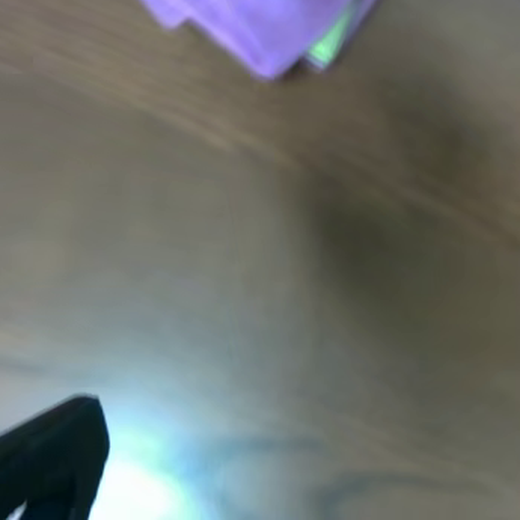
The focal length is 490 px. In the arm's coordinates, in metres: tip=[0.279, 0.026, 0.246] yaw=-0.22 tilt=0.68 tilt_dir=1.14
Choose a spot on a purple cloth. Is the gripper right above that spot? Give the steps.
Purple cloth: pixel (267, 23)
Where the gripper would land: (263, 371)
Error right in the image ≈ -0.008 m
Error up in the image ≈ 0.220 m
Image right, in the arm's axes = (cos(yaw), sin(yaw)) = (cos(-0.22), sin(-0.22)) = (0.976, -0.218)
Image up, in the arm's axes = (-sin(yaw), cos(yaw)) = (0.218, 0.976)
Move = error right × image right + error up × image up = -0.008 × (0.976, -0.218) + 0.220 × (0.218, 0.976) = (0.040, 0.216) m
Goal = tip + move = (0.279, 0.026) + (0.040, 0.216) = (0.319, 0.242) m
Length of the move = √(0.040² + 0.216²) = 0.220 m
Lined up (within 0.02 m)? 0.220 ≥ 0.02, so no
